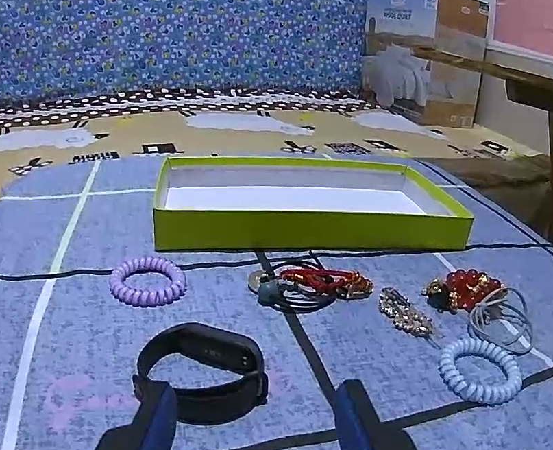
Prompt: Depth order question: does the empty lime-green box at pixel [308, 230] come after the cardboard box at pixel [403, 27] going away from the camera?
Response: No

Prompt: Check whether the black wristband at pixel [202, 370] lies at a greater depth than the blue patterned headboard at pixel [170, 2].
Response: No

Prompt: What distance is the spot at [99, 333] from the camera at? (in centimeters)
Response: About 22.2 centimeters

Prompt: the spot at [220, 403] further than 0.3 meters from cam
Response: No

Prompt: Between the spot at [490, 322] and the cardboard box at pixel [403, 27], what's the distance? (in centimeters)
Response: About 140.3 centimeters

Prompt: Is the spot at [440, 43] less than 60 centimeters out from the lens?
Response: No

